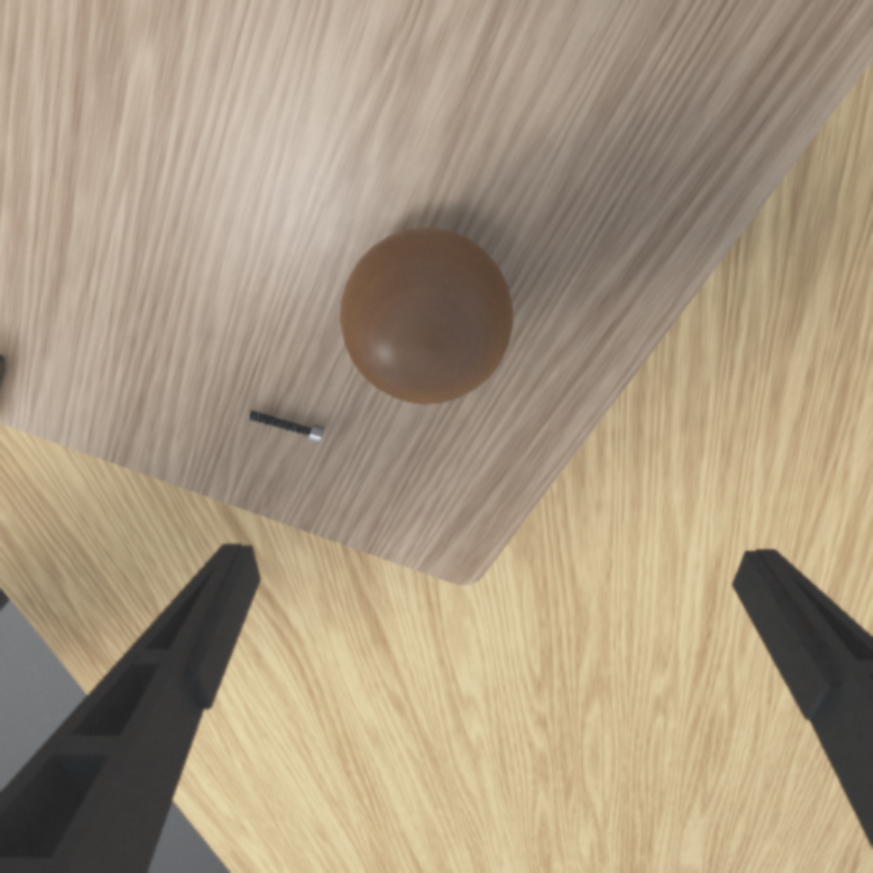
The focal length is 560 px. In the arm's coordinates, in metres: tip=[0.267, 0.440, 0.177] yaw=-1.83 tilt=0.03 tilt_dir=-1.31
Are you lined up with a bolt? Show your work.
Bolt: at (289, 426)
Spot straight below the gripper: (472, 387)
Error right in the image ≈ -0.075 m
Error up in the image ≈ -0.040 m
Image right, in the arm's axes = (cos(yaw), sin(yaw)) = (cos(-1.83), sin(-1.83)) = (-0.256, -0.967)
Image up, in the arm's axes = (-sin(yaw), cos(yaw)) = (0.967, -0.256)
Move = error right * image right + error up * image up = -0.075 * (-0.256, -0.967) + (-0.040) * (0.967, -0.256) = (-0.019, 0.083) m
Goal = tip + move = (0.267, 0.440) + (-0.019, 0.083) = (0.248, 0.523) m
Distance to move = sqrt((-0.019)^2 + 0.083^2) = 0.085 m
Lined up (within 0.02 m)? 0.085 >= 0.02, so no
